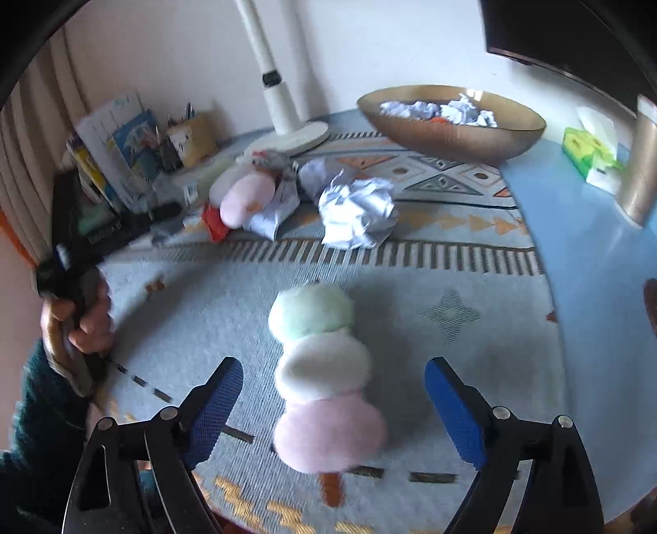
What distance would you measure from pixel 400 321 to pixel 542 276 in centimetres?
13.5

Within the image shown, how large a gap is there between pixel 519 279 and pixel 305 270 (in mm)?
182

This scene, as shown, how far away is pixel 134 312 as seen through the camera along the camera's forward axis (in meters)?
0.246

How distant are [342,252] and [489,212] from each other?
157 mm

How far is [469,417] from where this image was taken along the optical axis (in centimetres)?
6.6

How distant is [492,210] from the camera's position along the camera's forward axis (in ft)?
0.704

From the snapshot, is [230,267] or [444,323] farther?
[230,267]

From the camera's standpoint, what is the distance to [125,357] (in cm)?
20.7

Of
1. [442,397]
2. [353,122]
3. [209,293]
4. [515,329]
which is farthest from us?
[353,122]

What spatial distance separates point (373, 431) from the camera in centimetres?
11.4

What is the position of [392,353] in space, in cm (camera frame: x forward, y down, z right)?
(15.9, 4.0, 4.2)

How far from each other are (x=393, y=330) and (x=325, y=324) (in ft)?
0.158

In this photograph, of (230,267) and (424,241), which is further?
(230,267)

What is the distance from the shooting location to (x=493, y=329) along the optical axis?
0.149m

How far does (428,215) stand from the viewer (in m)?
0.226

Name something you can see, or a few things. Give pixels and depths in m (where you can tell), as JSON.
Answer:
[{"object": "brown bowl", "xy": [493, 142], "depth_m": 0.198}, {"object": "green tissue pack", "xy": [591, 157]}, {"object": "mat", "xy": [486, 359], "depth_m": 0.139}]

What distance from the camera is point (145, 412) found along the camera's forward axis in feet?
0.543

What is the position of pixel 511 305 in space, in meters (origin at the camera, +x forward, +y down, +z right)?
(0.155, 0.011, 0.136)
